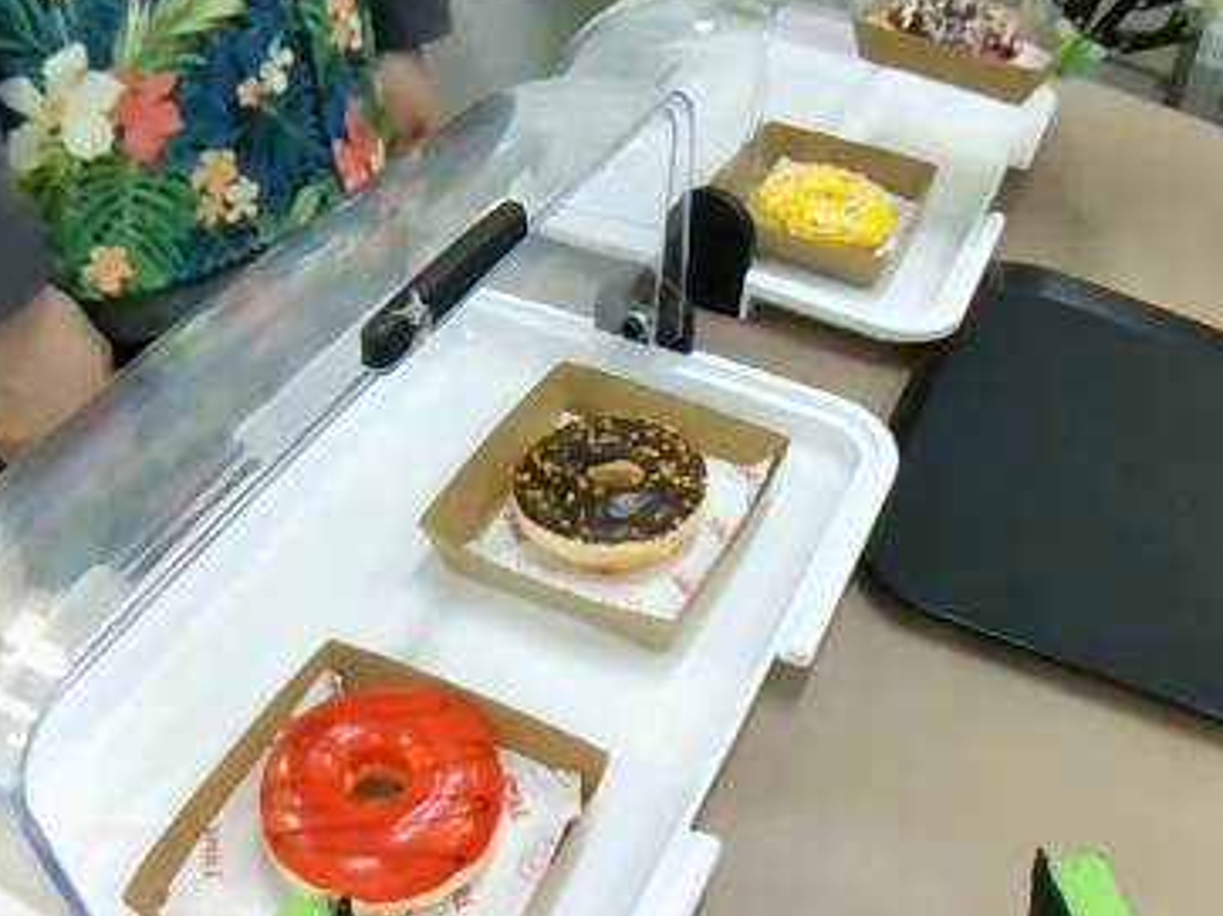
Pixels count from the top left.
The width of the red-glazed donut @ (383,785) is 91 mm.
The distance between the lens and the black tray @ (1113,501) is 644 mm.
